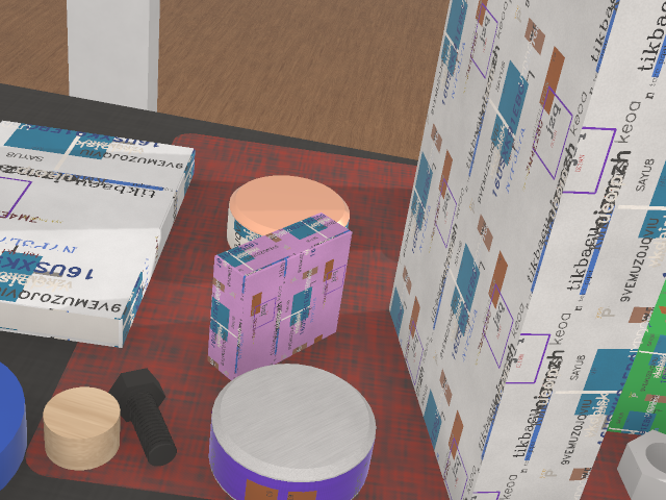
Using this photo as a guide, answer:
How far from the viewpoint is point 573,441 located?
0.448 metres

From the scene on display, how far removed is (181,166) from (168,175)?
1.8cm

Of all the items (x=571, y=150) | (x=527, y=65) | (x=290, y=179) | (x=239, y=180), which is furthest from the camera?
(x=239, y=180)

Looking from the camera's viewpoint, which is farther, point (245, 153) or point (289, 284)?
point (245, 153)

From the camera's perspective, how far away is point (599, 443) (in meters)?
0.451

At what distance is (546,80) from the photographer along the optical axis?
0.383 meters

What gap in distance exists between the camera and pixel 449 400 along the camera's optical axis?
1.632 feet

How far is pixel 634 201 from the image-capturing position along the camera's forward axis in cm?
37.4

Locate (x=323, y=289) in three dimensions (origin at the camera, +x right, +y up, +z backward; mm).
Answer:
(-6, -23, -564)

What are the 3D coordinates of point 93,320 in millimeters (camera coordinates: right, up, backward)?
(-141, -41, -554)

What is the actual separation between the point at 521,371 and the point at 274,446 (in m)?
0.128

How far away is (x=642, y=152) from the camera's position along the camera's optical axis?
0.361m

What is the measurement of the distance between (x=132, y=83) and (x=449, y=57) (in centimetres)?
215.7

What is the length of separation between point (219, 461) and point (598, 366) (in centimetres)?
19.1

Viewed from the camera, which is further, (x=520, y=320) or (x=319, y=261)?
(x=319, y=261)

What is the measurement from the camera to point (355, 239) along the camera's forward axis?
27.39 inches

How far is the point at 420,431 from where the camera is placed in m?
0.533
